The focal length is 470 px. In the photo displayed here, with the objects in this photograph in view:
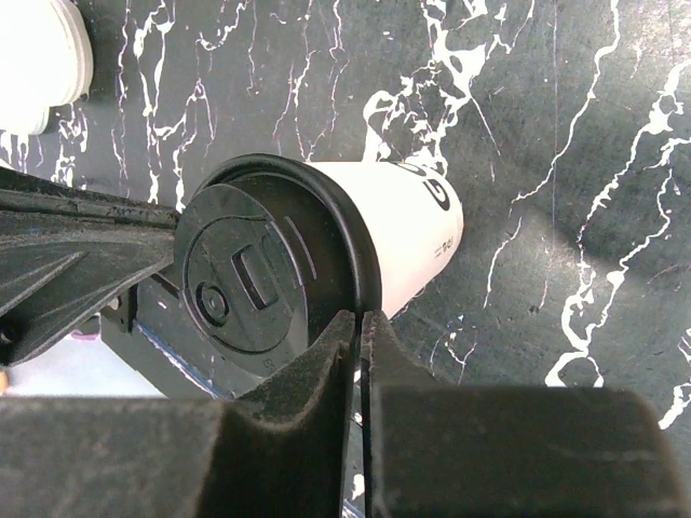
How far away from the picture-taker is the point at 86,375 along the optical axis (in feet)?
1.94

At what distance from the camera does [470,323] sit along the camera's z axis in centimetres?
25.7

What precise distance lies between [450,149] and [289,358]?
139 mm

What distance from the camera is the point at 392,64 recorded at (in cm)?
24.5

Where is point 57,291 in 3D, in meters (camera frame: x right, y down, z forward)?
(-0.106, 0.012, 0.181)

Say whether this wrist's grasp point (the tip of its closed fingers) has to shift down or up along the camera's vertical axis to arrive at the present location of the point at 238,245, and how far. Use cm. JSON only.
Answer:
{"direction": "up", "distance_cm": 2.4}

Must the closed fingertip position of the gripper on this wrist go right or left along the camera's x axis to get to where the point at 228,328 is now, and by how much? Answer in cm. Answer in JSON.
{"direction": "left", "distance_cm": 4.7}

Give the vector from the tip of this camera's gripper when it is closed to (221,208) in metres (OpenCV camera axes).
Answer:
(-0.045, -0.036, 0.012)

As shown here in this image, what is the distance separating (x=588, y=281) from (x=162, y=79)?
32.3cm

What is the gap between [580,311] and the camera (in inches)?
8.62

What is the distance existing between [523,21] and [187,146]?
254 mm

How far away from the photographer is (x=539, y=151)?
0.695 feet

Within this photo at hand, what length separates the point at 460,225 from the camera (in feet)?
0.80

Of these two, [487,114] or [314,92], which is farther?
[314,92]

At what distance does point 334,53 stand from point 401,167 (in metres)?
0.08

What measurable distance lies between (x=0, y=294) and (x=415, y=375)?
15.5 cm

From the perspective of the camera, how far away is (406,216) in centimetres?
19.6

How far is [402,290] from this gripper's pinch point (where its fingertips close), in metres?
0.04

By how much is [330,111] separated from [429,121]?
0.06 m

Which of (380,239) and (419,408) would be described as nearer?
(419,408)

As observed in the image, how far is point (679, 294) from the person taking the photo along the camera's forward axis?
0.19 m

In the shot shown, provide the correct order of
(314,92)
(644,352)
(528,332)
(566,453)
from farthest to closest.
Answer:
(314,92) → (528,332) → (644,352) → (566,453)

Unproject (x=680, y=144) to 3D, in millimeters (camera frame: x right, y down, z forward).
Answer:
(136, -47, 178)

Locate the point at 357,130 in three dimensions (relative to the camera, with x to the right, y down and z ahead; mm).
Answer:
(8, -74, 268)

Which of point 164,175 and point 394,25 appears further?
point 164,175

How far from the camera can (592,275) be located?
212 mm

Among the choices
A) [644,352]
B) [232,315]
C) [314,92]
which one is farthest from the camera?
[314,92]
